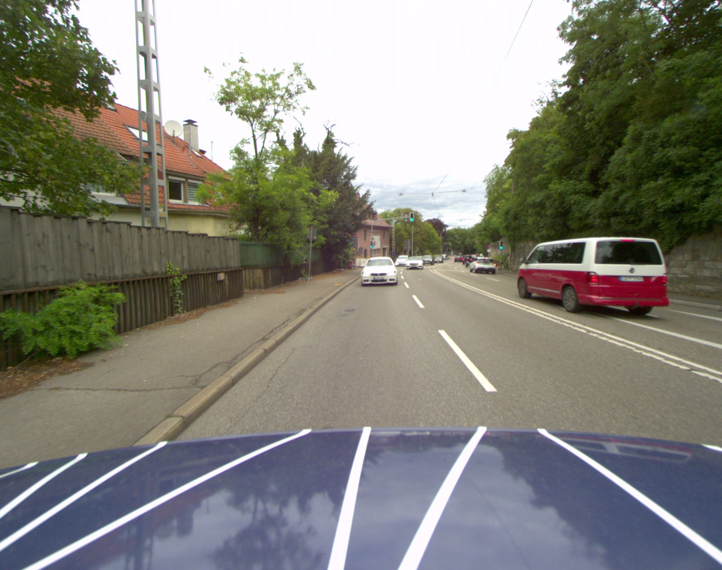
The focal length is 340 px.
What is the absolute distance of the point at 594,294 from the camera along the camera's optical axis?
24.5 feet

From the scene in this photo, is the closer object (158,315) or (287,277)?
(158,315)

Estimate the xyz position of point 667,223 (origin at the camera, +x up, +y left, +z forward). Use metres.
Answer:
(2.32, -11.53, 12.44)

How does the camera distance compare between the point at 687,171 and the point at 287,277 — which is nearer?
the point at 687,171

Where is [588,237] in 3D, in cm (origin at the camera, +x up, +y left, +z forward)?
(265, -1264, 1848)

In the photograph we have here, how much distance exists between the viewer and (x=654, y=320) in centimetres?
666

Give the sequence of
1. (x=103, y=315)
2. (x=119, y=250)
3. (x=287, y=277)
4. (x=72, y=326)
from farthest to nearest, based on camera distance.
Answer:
1. (x=287, y=277)
2. (x=119, y=250)
3. (x=103, y=315)
4. (x=72, y=326)

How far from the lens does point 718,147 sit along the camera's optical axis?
1148cm

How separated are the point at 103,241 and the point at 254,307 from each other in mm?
4645

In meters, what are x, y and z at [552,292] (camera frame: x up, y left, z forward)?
(-0.20, -5.35, 9.47)

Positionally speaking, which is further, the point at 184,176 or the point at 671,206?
the point at 184,176

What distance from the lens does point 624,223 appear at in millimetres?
14646

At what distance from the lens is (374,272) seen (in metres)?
18.4

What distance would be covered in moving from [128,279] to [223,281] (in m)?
3.67

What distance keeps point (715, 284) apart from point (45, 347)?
57.3 feet

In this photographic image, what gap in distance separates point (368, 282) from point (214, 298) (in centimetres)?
944

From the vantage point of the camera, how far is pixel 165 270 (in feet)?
24.3

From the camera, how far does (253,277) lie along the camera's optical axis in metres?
13.2

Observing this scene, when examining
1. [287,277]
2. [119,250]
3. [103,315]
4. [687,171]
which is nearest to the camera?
[103,315]

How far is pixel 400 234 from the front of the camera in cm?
7150

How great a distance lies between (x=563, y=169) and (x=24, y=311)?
22.8 meters

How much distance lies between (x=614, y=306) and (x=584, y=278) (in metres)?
1.16

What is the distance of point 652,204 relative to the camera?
12.3 m
